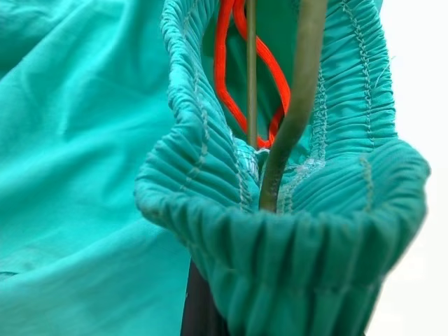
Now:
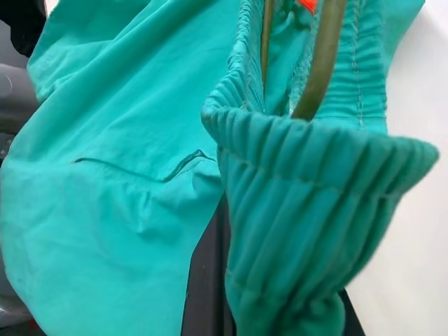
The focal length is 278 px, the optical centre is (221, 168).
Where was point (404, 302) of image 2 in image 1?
out of view
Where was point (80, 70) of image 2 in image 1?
out of view
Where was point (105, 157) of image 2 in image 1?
out of view
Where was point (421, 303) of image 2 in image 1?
out of view
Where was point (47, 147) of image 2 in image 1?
out of view
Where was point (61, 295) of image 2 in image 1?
out of view
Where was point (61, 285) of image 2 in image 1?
out of view
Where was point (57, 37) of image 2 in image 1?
out of view
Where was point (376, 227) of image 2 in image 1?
on the gripper
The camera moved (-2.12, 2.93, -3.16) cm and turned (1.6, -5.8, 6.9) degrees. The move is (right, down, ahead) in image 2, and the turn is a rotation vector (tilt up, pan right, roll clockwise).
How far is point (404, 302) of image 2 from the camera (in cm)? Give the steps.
In image 1: out of view, so can't triangulate
Depth ≈ 16.5 cm
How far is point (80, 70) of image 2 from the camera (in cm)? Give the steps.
In image 1: out of view, so can't triangulate
Depth ≈ 18.1 cm
